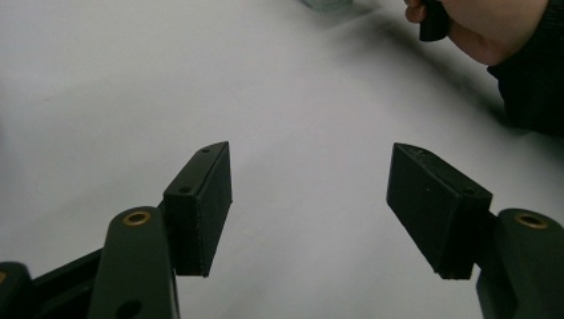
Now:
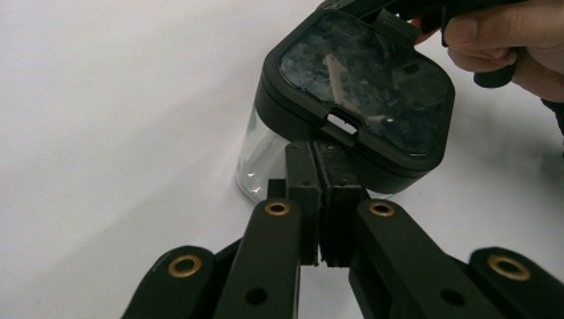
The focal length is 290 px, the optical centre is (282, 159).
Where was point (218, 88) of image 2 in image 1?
[302, 42]
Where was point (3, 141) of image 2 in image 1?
[163, 56]
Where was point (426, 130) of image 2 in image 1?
moved
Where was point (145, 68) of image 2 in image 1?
[249, 21]
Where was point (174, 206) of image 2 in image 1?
[272, 114]
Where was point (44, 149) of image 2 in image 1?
[187, 65]
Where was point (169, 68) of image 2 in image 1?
[266, 23]
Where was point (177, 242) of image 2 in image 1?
[274, 136]
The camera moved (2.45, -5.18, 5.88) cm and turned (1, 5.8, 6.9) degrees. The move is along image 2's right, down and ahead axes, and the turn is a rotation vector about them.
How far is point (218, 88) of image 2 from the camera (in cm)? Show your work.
In image 1: (302, 42)
Lens distortion: small
With the camera's turn undone = (302, 42) rotated by (-1, -5.8, -6.9) degrees = (259, 48)
Shift in x = 259 − 218 = 41 px
Pixels from centre = 259 − 282 = -23 px
Depth = (focal length × move right − pixels from centre × move ahead) ÷ shift = (290 × 2.45 − (-23) × 5.88) ÷ 41 = (710.5 − (-135.24)) ÷ 41 = 845.74 ÷ 41 = 20.6 cm
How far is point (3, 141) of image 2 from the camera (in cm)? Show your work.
In image 1: (163, 56)
Lens distortion: small
With the camera's turn undone = (163, 56) rotated by (-1, -5.8, -6.9) degrees = (116, 74)
Shift in x = 116 − 3 = 113 px
Pixels from centre = 116 − 282 = -166 px
Depth = (focal length × move right − pixels from centre × move ahead) ÷ shift = (290 × 2.45 − (-166) × 5.88) ÷ 113 = (710.5 − (-976.08)) ÷ 113 = 1686.58 ÷ 113 = 14.9 cm
